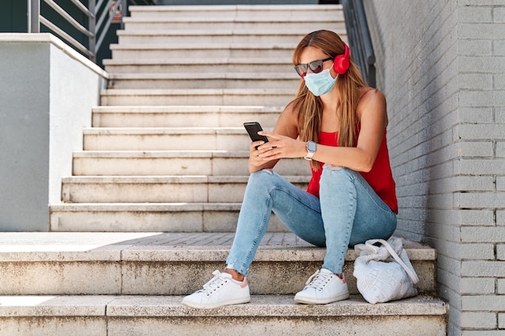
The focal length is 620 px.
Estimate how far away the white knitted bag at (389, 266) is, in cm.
225.0
